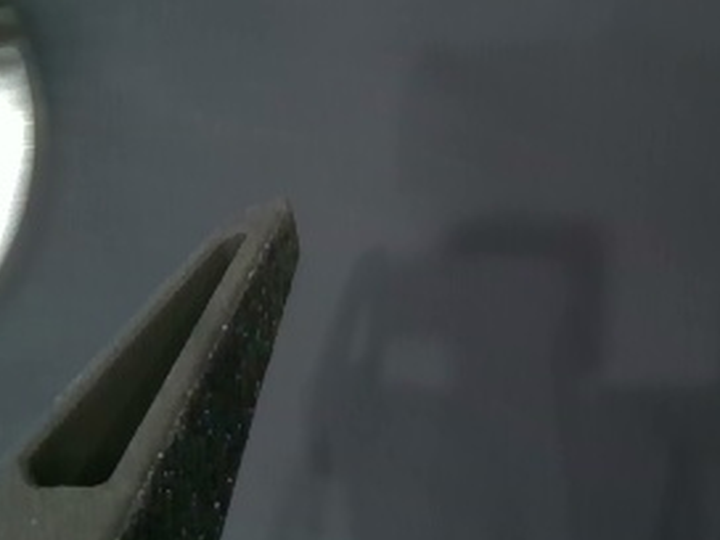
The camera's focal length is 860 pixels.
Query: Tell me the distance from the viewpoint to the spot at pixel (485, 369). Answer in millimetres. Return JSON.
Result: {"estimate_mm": 236}
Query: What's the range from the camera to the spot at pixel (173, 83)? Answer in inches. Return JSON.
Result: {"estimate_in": 9.7}
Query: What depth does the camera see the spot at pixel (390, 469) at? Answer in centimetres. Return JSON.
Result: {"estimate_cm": 24.2}
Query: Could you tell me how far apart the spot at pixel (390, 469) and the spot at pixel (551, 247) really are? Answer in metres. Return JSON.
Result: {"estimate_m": 0.076}
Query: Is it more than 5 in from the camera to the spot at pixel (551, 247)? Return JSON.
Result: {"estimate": true}
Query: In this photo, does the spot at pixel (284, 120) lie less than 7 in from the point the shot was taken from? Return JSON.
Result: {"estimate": false}
